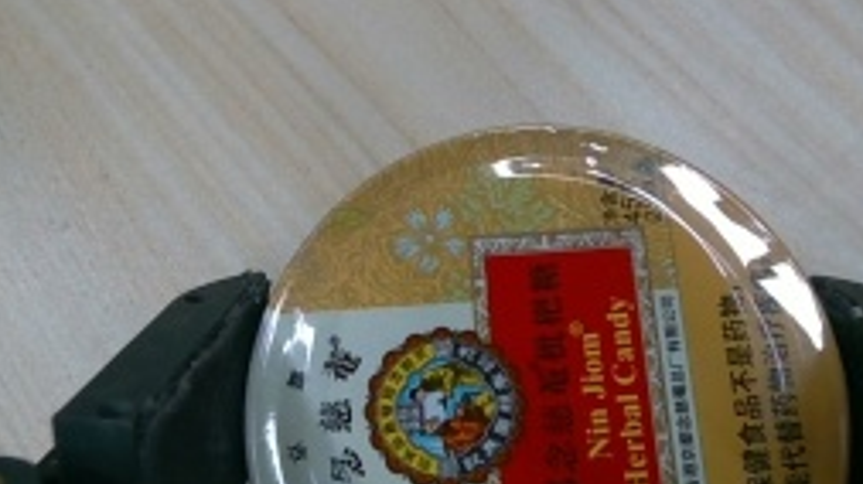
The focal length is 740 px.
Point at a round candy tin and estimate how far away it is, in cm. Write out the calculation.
Position in the image: (547, 403)
Edge pixels: (250, 403), (844, 403)
Apparent size = 844 - 250 = 594 px
True size ≈ 6.0 cm
Depth = focal length × true size / apparent size = 740 × 6.0 / 594 = 7.5 cm
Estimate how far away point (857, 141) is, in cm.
11.8
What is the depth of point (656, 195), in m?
0.080
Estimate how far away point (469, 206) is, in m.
0.080
